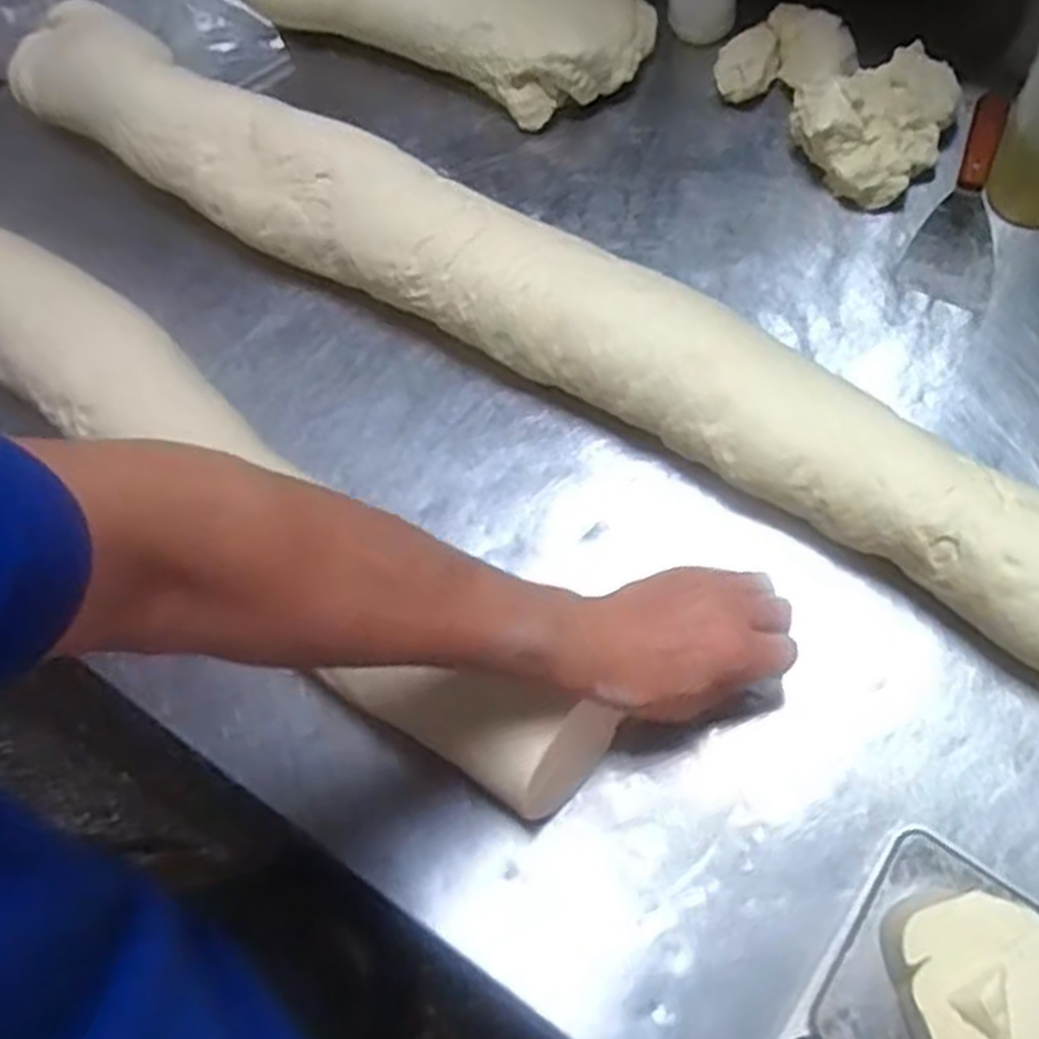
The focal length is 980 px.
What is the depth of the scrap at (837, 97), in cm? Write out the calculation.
Edges: (764, 20), (932, 167)
Actual size ≈ 18.7 cm
Size in the image = √((932 − 764)² + (167 − 20)²) = 223 px
Depth = focal length × actual size / size in the image = 980 × 18.7 / 223 = 82.2 cm
